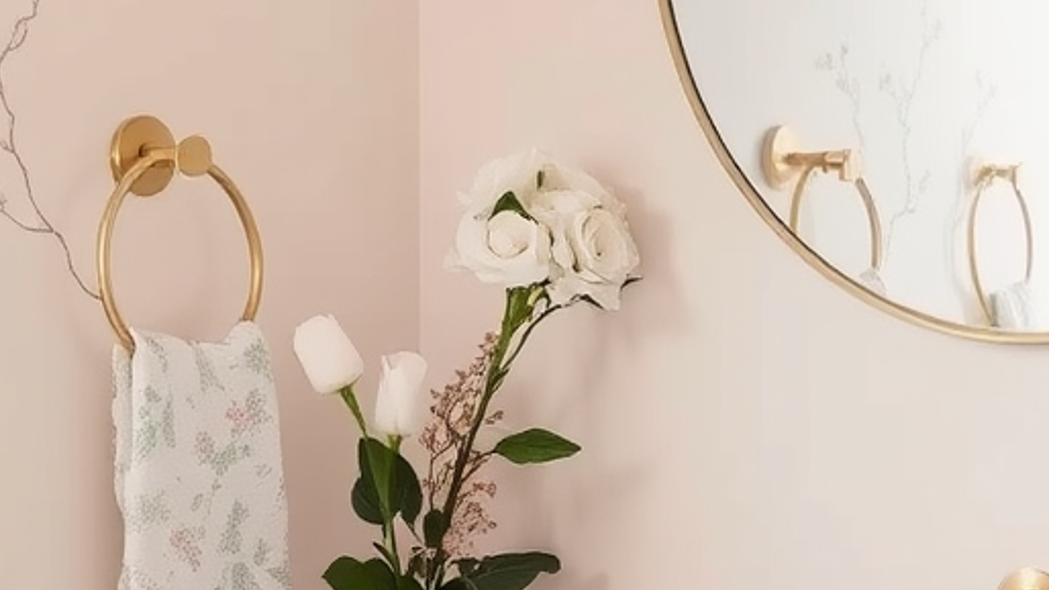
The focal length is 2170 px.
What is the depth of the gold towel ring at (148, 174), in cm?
170.6
